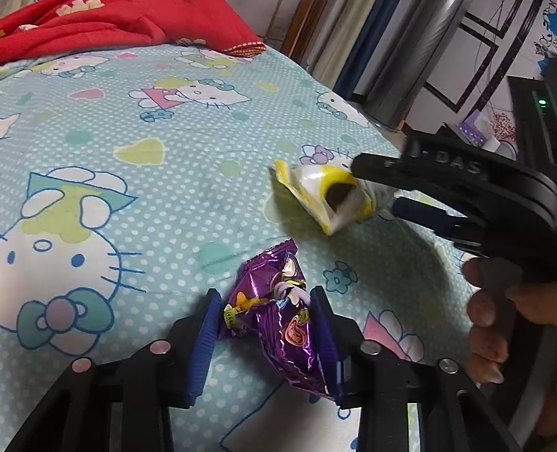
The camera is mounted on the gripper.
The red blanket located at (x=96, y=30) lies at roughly 23.7 centimeters from the camera.
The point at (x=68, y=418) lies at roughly 3.8 centimeters from the camera.
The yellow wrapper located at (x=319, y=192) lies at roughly 16.9 centimeters from the camera.
